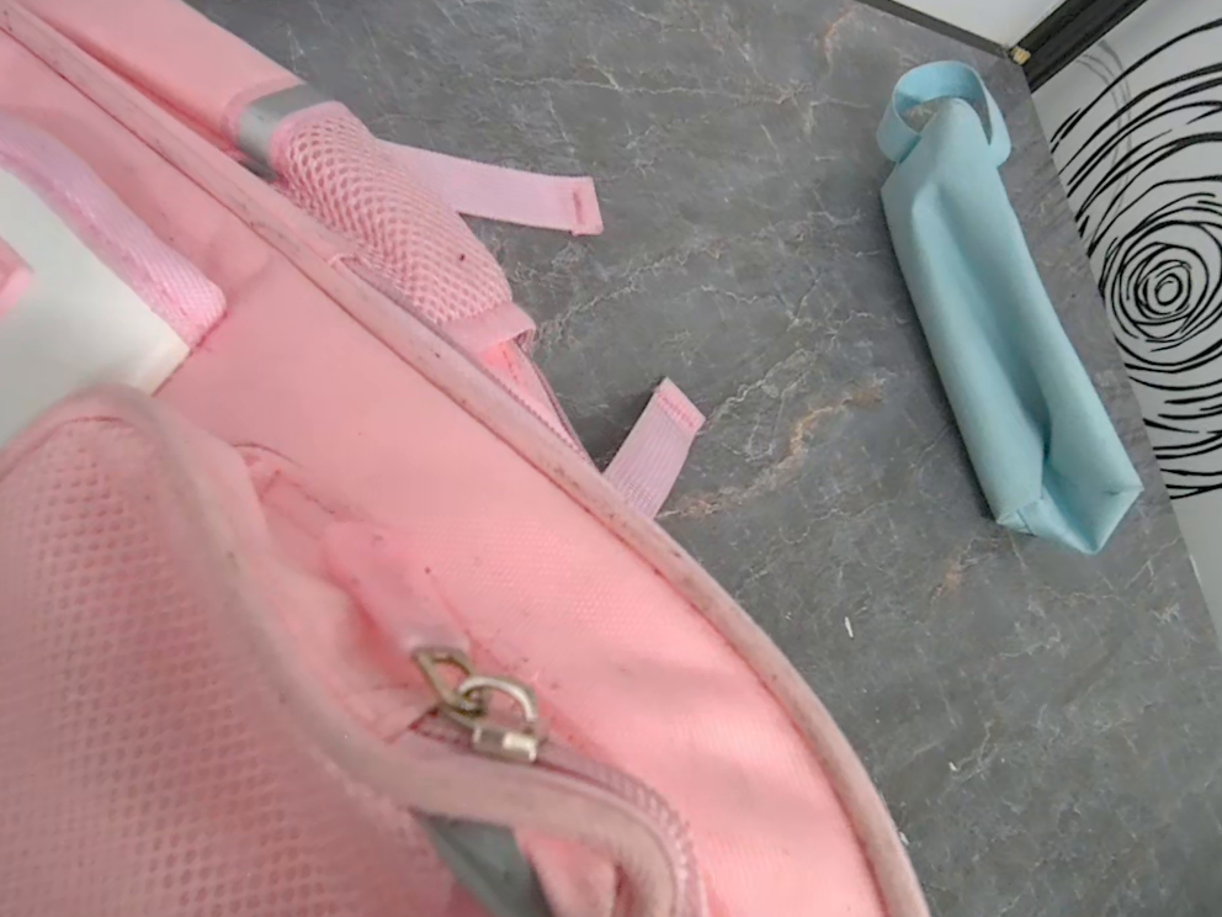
Q: What is the longest dimension of the light-blue pouch?
A: 26.7 cm
Q: Could you check which is nearer to the camera, the light-blue pouch or the pink strap at (x=513, y=195)?
A: the pink strap
Q: Based on this photo, what's the distance between the light-blue pouch at (x=1047, y=452) and the pink strap at (x=513, y=195)?
A: 31.1 cm
